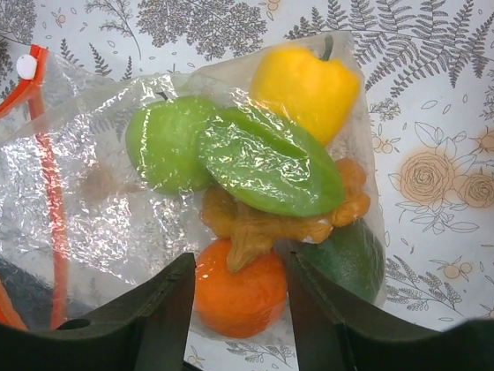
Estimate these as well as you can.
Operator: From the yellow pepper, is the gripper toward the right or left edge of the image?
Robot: left
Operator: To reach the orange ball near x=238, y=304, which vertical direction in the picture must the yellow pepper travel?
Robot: down
